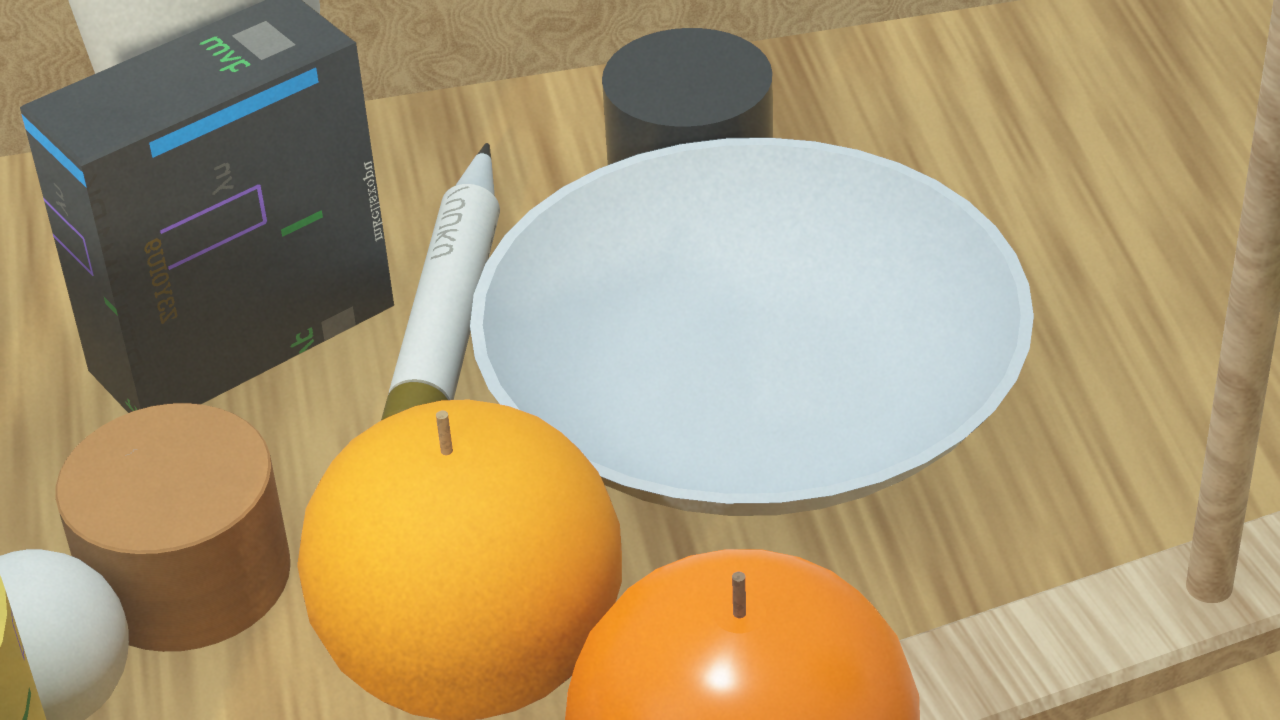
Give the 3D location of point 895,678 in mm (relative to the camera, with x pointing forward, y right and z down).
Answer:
(469, 49, 61)

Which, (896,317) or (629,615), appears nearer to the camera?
(629,615)

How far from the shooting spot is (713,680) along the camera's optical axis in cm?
45.5

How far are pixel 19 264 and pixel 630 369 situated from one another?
17.3 cm

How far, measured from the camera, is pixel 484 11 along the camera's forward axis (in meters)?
1.031

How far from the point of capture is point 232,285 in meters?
0.597

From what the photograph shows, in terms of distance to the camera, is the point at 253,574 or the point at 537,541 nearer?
the point at 537,541

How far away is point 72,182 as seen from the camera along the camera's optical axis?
560 mm

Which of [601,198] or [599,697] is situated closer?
[599,697]

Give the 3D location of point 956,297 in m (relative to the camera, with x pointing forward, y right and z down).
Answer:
(0.605, 0.078, -0.015)

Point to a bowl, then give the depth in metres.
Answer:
(754, 323), 0.619 metres

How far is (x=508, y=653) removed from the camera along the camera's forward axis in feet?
1.628

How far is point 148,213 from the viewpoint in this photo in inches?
22.38

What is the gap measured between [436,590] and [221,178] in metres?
0.137

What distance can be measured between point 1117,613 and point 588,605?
11.7cm

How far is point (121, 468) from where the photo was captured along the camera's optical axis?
548 millimetres

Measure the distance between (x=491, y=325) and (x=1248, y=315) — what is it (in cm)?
19.0

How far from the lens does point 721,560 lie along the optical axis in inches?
18.88

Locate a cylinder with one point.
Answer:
(178,522)
